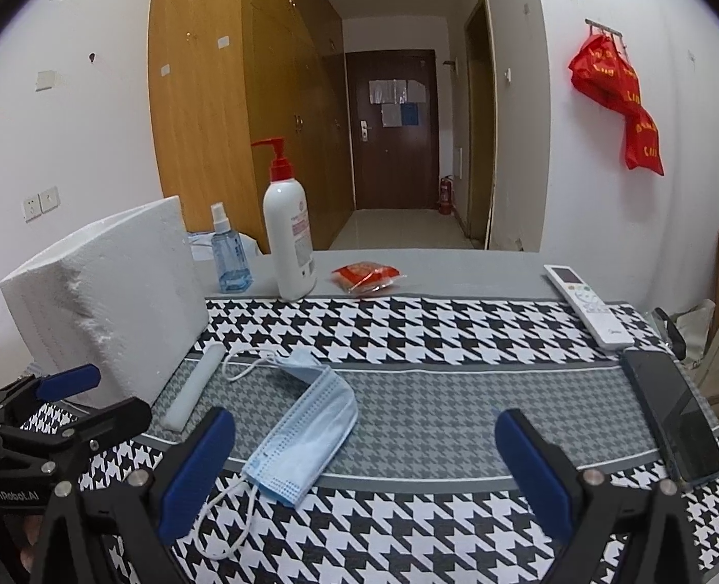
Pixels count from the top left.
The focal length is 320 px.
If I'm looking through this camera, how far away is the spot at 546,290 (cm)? Around 37.1cm.
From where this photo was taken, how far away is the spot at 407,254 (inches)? Approximately 19.5in.
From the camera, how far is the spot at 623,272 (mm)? It's about 1130mm away.
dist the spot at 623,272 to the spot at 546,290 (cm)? My estimate is 128.2cm.
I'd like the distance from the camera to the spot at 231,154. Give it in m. Close to 1.292m.
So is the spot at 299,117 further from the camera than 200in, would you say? no
